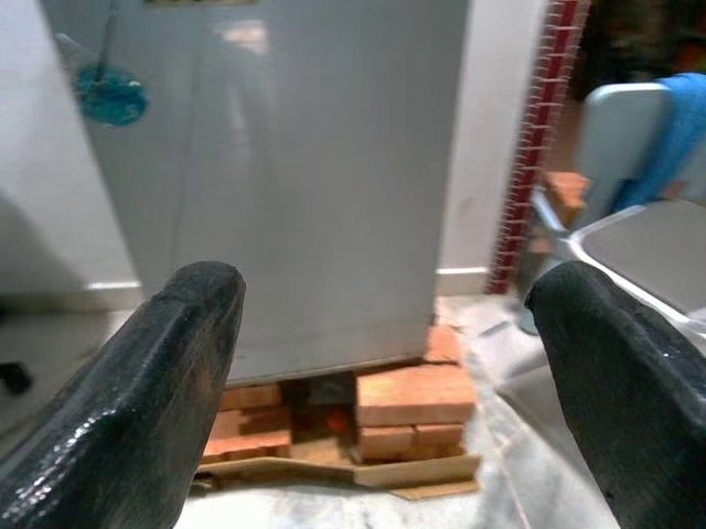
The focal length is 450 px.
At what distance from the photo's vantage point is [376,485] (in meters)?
0.832

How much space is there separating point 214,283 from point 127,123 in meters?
0.502

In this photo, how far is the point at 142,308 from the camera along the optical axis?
74 mm

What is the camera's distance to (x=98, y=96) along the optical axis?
0.480m

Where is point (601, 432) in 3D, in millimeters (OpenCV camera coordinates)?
(44, 31, 77)

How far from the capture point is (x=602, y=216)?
966 millimetres

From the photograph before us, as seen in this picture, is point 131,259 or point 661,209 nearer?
point 131,259

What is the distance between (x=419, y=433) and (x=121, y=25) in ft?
2.497

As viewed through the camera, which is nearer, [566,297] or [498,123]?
[566,297]

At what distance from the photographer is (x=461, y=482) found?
0.842 m

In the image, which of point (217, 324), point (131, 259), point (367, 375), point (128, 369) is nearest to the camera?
point (128, 369)

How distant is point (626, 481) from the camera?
0.072 m

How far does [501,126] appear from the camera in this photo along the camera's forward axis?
101.4 cm

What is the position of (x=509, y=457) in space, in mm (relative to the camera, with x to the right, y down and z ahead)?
(318, 401, 887)

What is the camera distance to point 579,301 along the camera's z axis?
85 millimetres

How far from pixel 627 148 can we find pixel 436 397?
2.010 ft

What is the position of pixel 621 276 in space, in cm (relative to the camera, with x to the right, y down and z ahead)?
(44.2, 2.6, 71.6)

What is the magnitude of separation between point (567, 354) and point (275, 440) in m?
0.852

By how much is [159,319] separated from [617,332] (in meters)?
0.075

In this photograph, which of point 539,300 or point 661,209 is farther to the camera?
point 661,209

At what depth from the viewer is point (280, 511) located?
2.652ft

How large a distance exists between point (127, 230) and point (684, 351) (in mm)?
620

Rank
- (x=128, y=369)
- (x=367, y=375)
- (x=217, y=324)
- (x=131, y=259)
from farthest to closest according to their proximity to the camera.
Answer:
(x=367, y=375), (x=131, y=259), (x=217, y=324), (x=128, y=369)
